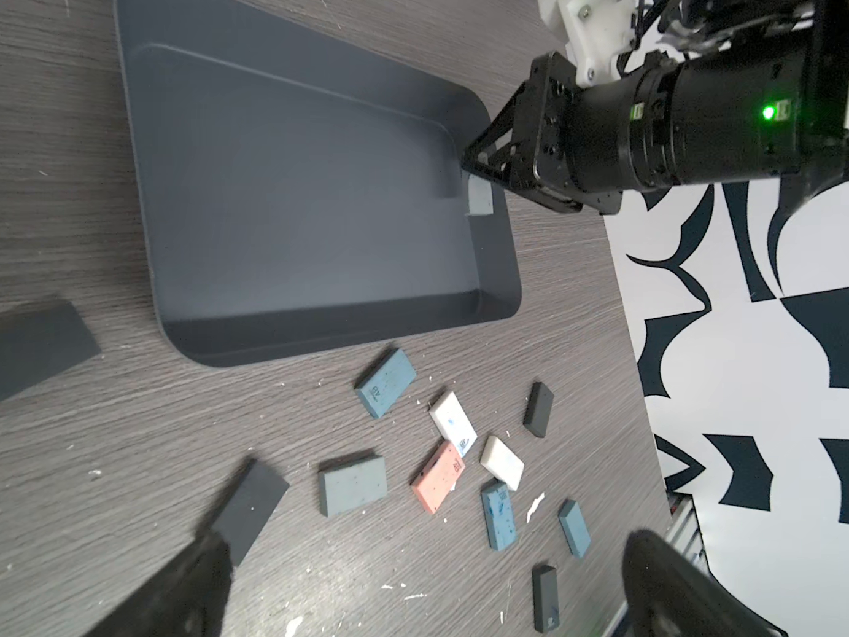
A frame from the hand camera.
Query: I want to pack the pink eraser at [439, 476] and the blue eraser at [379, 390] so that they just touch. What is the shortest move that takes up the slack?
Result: 0.05 m.
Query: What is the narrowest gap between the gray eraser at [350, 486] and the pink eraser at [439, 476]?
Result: 0.03 m.
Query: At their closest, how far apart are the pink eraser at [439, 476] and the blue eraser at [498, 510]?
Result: 0.04 m.
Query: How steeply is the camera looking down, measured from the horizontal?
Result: 47 deg.
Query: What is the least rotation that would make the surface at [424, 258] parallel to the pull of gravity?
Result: 89 deg.
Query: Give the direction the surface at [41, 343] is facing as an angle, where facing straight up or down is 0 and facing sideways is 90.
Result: 3 deg.
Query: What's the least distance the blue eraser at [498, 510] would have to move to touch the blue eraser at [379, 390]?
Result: 0.12 m.
